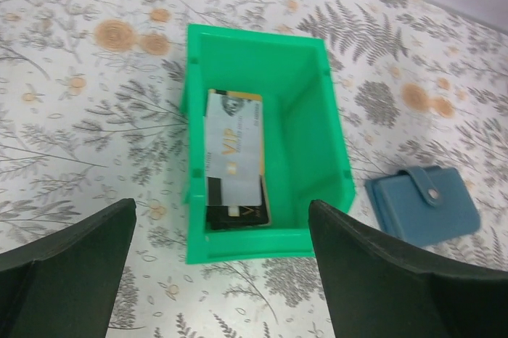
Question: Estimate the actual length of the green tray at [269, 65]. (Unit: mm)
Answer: 181 millimetres

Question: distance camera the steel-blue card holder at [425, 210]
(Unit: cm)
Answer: 30.7 centimetres

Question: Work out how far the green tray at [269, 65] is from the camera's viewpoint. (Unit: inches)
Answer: 11.1 inches

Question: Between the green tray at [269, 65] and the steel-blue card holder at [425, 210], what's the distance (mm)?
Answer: 210 millimetres

